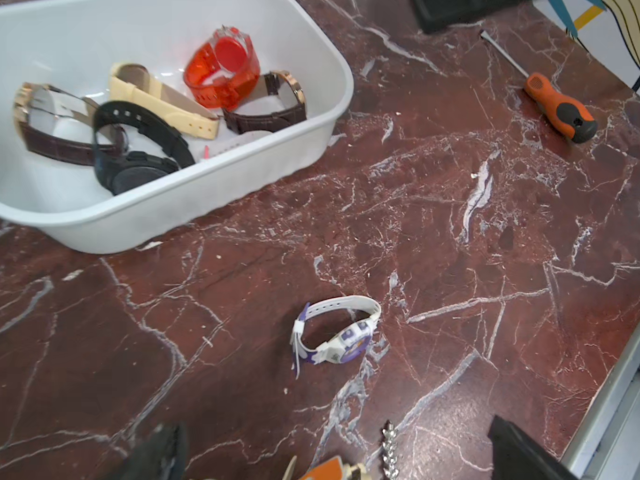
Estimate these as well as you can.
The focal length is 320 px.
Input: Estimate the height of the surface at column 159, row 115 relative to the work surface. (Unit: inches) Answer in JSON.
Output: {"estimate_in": 1.0}
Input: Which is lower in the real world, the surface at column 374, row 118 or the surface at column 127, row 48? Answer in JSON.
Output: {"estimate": "surface at column 374, row 118"}
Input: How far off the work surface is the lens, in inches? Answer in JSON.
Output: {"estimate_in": 9.0}
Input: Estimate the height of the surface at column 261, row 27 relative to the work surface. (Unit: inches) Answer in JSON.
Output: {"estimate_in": 1.5}
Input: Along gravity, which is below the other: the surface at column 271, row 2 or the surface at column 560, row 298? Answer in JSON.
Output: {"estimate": "surface at column 560, row 298"}
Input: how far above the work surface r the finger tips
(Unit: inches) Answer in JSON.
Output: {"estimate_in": 4.8}
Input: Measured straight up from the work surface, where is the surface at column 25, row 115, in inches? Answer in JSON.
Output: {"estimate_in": 1.5}
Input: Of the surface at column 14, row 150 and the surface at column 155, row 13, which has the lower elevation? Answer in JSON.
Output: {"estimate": "surface at column 14, row 150"}
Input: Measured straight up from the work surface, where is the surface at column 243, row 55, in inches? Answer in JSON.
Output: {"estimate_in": 1.3}
